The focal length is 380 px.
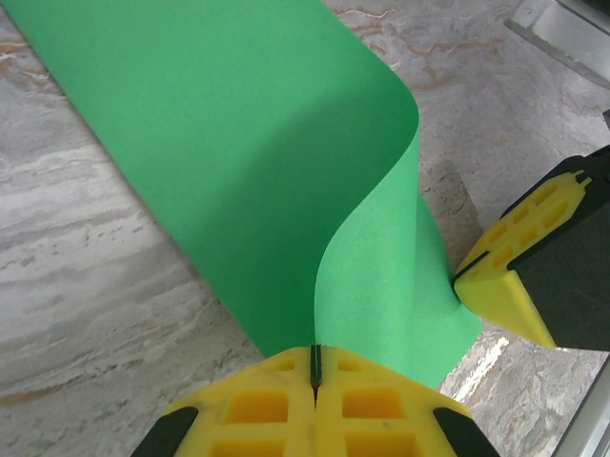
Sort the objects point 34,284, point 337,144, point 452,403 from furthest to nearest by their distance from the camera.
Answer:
point 337,144
point 34,284
point 452,403

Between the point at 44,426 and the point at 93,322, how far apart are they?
28 millimetres

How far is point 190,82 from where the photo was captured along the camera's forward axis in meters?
0.118

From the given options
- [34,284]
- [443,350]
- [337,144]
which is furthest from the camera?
[443,350]

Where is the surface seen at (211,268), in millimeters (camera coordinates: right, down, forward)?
(-31, 12, 117)

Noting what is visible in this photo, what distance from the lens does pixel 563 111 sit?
0.220m

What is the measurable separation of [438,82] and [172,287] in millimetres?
147

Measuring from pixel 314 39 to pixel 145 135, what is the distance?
0.073 meters

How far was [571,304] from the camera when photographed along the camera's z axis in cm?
12.4

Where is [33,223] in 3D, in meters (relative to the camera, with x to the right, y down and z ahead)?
(-0.074, -0.002, 0.099)

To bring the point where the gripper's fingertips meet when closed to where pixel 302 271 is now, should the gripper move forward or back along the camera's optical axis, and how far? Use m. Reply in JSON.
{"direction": "forward", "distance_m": 0.035}

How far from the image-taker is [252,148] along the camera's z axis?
12.5 cm

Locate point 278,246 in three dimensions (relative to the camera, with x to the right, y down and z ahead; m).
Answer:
(-0.010, 0.006, 0.125)

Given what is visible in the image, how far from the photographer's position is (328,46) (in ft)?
0.470

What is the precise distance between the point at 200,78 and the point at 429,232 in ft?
0.356

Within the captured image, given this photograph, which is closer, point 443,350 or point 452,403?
point 452,403

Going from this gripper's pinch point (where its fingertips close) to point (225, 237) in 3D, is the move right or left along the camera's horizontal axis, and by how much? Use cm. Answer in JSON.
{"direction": "left", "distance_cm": 2.8}

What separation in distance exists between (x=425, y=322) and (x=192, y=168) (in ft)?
0.362

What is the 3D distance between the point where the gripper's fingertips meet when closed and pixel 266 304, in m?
0.036

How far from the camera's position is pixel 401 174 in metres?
0.106

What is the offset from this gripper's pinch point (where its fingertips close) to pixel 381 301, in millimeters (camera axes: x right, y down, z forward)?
(18, -15, 10)

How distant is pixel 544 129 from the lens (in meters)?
0.210

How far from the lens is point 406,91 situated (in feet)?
0.489

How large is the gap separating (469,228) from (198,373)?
0.133 m

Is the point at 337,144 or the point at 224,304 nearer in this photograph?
the point at 224,304

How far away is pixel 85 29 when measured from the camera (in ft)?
0.351
